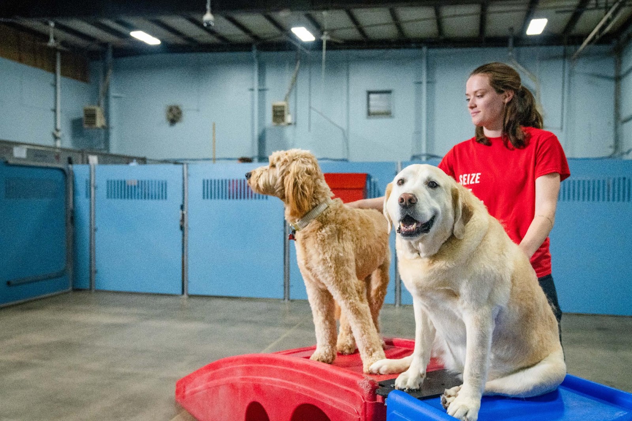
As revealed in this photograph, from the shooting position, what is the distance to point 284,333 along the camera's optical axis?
4574 millimetres

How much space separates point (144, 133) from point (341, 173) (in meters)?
7.46

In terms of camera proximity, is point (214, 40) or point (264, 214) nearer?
point (264, 214)

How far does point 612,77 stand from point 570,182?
5.90 metres

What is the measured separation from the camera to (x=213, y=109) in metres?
11.2

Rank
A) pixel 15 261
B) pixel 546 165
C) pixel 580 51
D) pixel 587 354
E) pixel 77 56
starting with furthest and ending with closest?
pixel 77 56
pixel 580 51
pixel 15 261
pixel 587 354
pixel 546 165

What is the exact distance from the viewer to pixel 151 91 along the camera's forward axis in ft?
37.6

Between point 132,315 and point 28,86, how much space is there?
7135mm

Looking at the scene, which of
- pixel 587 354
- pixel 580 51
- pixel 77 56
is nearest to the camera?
pixel 587 354

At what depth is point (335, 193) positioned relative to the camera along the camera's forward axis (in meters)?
5.43

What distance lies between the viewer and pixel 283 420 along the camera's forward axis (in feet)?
7.47

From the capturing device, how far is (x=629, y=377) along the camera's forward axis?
3.51m

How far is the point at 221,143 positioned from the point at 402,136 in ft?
12.9

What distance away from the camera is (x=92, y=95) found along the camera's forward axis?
462 inches

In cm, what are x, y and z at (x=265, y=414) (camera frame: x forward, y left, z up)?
(265, 26, -107)

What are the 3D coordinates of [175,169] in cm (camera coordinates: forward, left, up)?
(619, 173, 50)

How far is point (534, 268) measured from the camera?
1.84 m

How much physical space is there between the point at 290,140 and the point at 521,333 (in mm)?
9775

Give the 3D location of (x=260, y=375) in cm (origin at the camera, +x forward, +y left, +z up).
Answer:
(237, 26, -78)

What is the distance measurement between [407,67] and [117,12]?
5.75 meters

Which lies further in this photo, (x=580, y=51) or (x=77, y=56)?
(x=77, y=56)

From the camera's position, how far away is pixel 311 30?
32.8 feet

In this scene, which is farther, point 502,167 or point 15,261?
point 15,261
